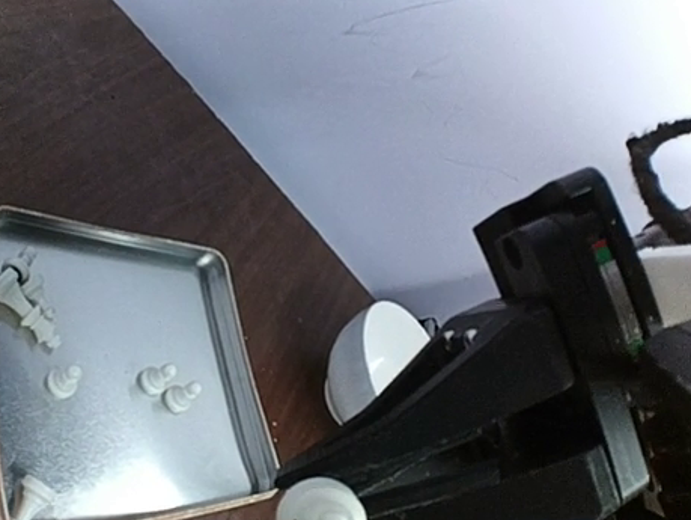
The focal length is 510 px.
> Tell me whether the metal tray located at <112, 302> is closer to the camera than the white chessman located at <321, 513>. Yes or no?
no
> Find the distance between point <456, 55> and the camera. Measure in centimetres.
about 43.8 cm
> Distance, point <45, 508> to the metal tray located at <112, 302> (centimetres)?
about 12.5 cm
